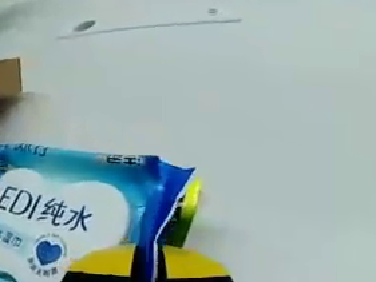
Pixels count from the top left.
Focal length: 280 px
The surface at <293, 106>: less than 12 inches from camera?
Yep.
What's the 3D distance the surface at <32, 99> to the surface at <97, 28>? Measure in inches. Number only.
7.0
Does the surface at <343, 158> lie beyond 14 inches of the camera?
Nope.
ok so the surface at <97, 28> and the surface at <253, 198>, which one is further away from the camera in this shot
surface at <97, 28>
